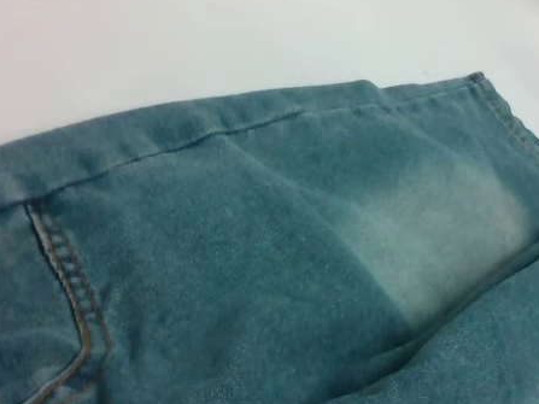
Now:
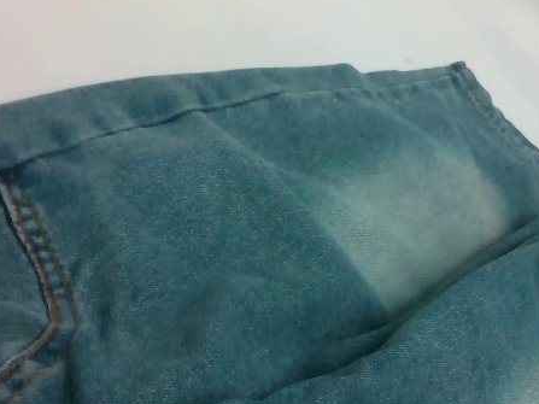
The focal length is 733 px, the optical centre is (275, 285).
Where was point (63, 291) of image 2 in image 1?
[94, 316]
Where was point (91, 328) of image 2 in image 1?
[121, 352]
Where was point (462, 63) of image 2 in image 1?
[480, 73]
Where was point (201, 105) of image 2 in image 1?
[224, 128]
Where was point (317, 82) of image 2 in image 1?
[337, 100]
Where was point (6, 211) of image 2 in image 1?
[38, 239]
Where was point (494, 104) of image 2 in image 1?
[514, 113]
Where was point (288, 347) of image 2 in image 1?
[314, 366]
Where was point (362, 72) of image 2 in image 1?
[380, 88]
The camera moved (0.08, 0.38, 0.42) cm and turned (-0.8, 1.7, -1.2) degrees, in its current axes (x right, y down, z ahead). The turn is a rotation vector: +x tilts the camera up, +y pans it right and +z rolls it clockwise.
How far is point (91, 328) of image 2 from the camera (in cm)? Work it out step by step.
Same point in image 1: (121, 352)
Lens distortion: small
Without the rotation = (121, 352) rotated by (0.8, -1.7, 1.2) degrees = (97, 339)
Shift in y = 339 − 328 = 11 px
Pixels from centre = 339 − 285 = 54 px
Depth = (focal length × move down − pixels from centre × move ahead) ÷ shift = (733 × 0.38 − 54 × 0.42) ÷ 11 = (278.54 − 22.68) ÷ 11 = 255.86 ÷ 11 = 23.3 cm
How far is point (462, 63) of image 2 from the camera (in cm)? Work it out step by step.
Same point in image 1: (480, 73)
Lens distortion: small
Without the rotation = (480, 73) rotated by (0.8, -1.7, 1.2) degrees = (462, 68)
Shift in y = 68 − 63 = 5 px, too small to triangulate
Depth ≈ 52.5 cm
